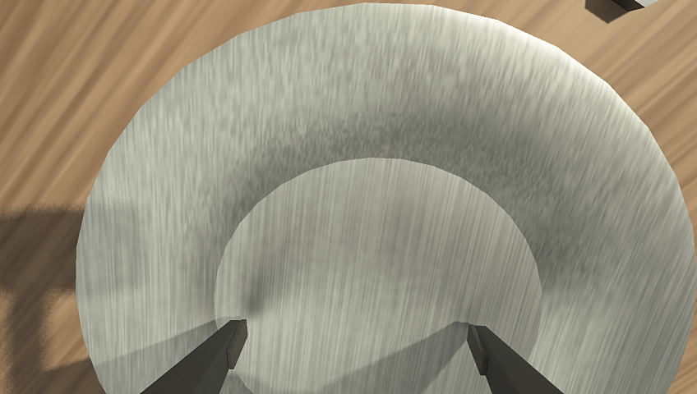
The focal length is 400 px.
Estimate depth: the plate @ (x=387, y=215).
a: 0.147 meters
b: 0.083 meters
Answer: a
quick q: point (x=71, y=300) farther from cam than point (x=160, y=68)?
a: Yes
b: No
Answer: a
How far from the camera would you say point (x=192, y=29) is?
a: 0.204 meters
b: 0.135 meters
c: 0.089 meters
d: 0.059 meters
Answer: b
What distance is point (x=71, y=187) from the camera at?
a: 0.153 meters
b: 0.075 meters
Answer: a
For this image, is point (x=342, y=239) less than 0.1 meters away from the camera?
a: No
b: Yes
Answer: a
Give me the range from the camera to point (x=75, y=3).
a: 0.134 meters
b: 0.074 meters
Answer: a
Point (x=18, y=133) is how far from the camera?
a: 0.343 meters
b: 0.523 meters
c: 0.147 meters
d: 0.225 meters
Answer: c
